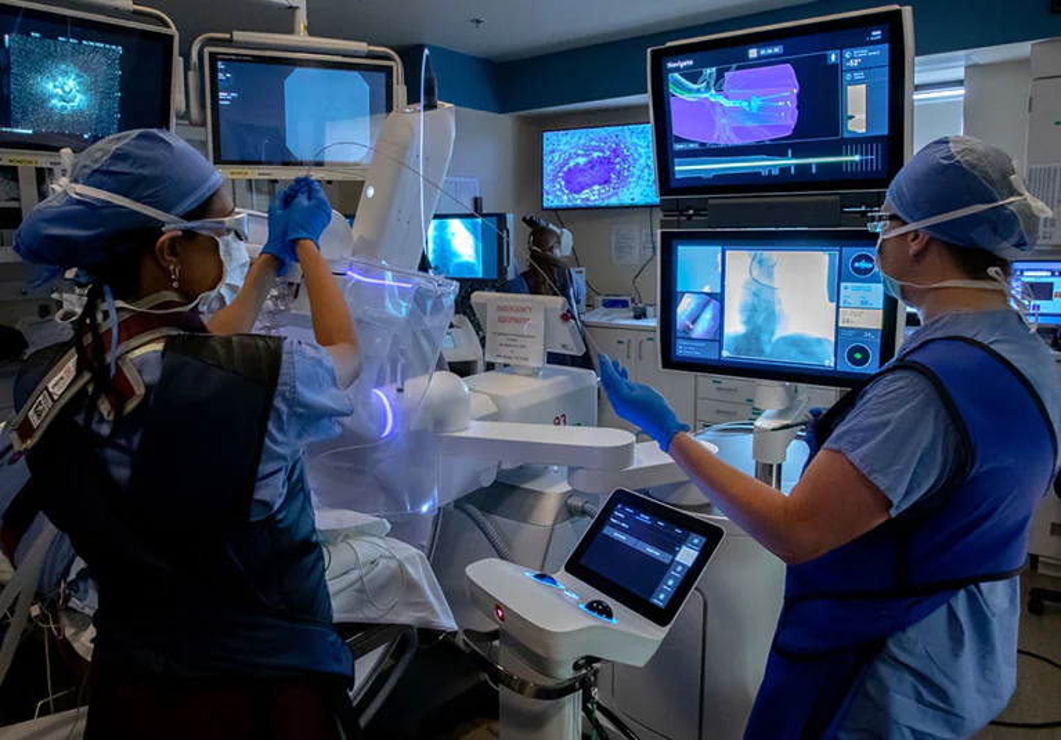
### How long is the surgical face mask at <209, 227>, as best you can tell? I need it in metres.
0.31 m.

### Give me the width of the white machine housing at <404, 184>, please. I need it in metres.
0.15 m.

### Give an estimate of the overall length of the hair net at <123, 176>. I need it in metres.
0.29 m.

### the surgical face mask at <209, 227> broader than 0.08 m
Yes.

